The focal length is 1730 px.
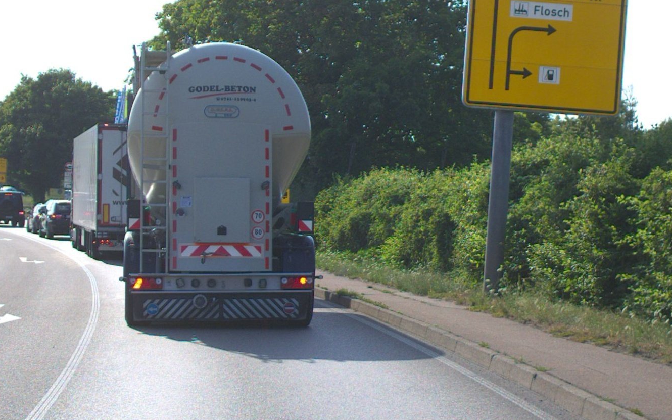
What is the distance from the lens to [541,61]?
2736 centimetres

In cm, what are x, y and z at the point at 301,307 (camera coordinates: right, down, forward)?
(-44, 126, 2247)

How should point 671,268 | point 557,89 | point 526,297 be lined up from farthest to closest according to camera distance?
point 557,89 → point 526,297 → point 671,268

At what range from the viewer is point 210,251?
2231 centimetres

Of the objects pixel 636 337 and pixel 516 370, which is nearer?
pixel 516 370

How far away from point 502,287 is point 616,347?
6.59m

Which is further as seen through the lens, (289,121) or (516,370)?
(289,121)

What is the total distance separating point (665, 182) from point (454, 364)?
510 centimetres

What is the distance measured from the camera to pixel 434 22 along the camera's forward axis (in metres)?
62.6

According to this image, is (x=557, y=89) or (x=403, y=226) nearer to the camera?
(x=557, y=89)

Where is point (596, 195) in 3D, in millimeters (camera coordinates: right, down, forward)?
(3733, -203, 24909)

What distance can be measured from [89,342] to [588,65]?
10.6m

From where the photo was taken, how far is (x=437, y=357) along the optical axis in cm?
1890

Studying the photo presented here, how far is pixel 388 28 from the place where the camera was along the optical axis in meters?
60.5

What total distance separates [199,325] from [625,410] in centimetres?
1140

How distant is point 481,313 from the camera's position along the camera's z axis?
81.1 ft

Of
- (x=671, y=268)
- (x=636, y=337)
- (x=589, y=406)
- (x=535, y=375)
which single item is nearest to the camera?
(x=589, y=406)

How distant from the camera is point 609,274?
2236cm

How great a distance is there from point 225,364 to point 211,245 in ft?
15.9

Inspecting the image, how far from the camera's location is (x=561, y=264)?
994 inches

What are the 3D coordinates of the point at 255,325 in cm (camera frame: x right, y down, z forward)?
(-109, 156, 2351)

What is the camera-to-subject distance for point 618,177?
74.5 feet

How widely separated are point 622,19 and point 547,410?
576 inches
